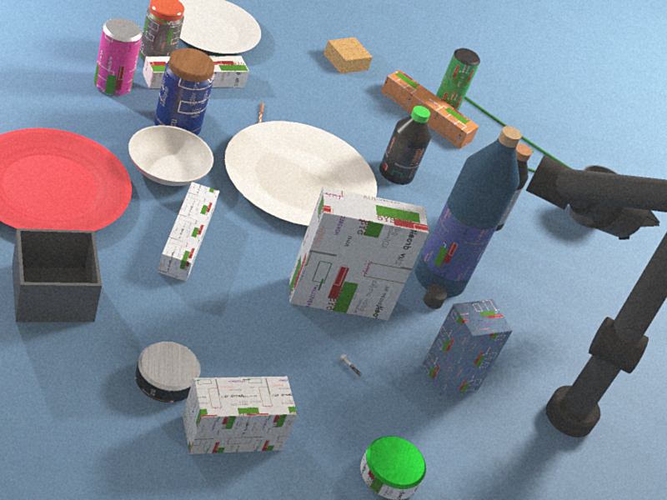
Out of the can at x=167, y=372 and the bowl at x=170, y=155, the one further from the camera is the bowl.
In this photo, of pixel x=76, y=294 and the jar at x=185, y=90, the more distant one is the jar at x=185, y=90.
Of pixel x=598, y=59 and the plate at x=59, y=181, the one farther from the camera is pixel x=598, y=59.
